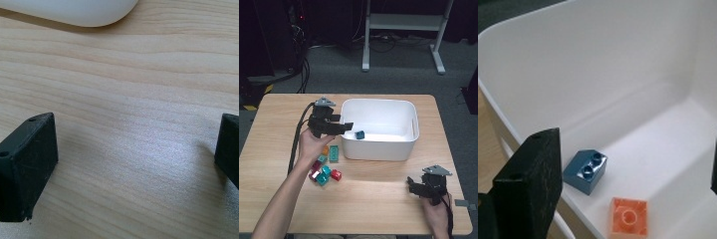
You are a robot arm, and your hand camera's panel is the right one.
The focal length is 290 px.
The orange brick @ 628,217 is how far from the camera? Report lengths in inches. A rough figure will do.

Close to 10 in.

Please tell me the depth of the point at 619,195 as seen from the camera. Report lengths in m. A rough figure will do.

Looks like 0.28 m.

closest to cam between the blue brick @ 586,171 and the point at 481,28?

The blue brick @ 586,171, it seems.

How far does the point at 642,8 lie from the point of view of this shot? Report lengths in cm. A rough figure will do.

I'd estimate 27 cm.

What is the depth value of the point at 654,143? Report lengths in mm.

Estimated at 319 mm.

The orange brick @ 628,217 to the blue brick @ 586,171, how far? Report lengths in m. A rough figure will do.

I'd say 0.06 m.

